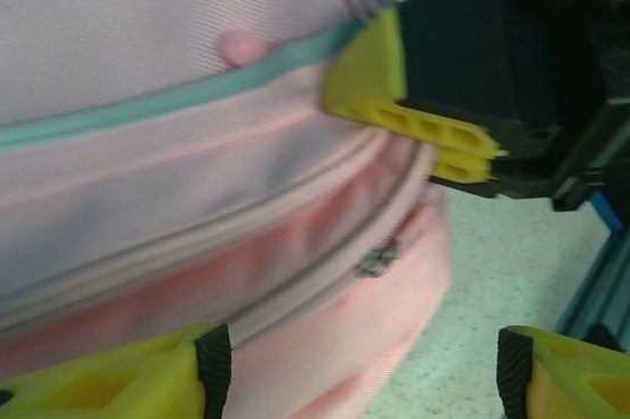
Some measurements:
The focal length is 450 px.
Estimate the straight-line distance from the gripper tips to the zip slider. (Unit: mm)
57 mm.

